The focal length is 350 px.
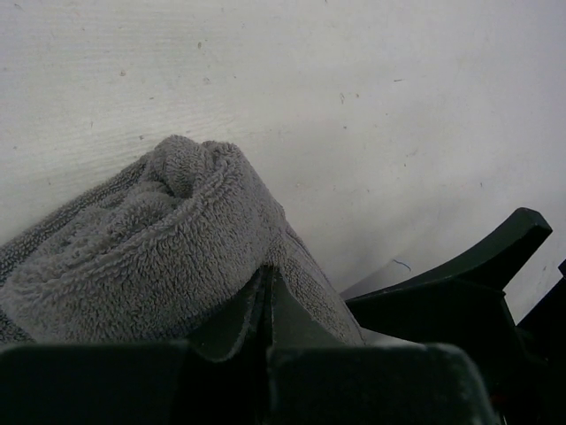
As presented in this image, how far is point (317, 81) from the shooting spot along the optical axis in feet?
0.741

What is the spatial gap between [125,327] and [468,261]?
17.1 cm

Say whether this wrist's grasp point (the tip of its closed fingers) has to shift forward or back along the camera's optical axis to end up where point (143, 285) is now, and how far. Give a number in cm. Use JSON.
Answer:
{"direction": "back", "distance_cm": 4.0}

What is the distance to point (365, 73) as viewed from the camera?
0.250 meters

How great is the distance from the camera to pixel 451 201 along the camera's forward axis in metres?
0.305

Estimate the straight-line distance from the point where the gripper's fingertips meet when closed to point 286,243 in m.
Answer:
0.016

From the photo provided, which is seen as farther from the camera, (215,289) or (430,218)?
(430,218)

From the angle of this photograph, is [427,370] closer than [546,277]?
Yes

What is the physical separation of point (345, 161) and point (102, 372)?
0.220m

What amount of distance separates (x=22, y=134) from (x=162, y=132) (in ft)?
0.187

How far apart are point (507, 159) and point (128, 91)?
0.365 meters

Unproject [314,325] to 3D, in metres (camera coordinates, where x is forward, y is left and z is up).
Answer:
(0.085, -0.006, -0.027)

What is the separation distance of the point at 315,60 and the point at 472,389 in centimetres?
22.6

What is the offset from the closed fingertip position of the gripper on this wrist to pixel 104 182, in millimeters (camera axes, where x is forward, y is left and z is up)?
(9, 76, 39)

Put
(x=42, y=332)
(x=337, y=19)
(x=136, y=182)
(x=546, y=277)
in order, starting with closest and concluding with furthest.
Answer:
(x=42, y=332)
(x=136, y=182)
(x=337, y=19)
(x=546, y=277)

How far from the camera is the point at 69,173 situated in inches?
5.95

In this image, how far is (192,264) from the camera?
0.115 meters

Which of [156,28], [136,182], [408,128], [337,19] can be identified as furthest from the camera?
[408,128]

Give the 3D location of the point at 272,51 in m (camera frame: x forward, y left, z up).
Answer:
(0.208, 0.010, 0.099)

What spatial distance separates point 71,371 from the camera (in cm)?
3.2

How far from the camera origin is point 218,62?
18.9 cm

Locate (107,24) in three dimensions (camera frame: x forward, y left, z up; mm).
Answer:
(160, 85, 89)

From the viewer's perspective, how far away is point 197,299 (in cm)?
11.6

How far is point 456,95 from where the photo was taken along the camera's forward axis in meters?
0.312

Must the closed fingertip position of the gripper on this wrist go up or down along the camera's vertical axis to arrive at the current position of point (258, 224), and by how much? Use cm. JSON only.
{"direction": "up", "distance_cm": 2.1}
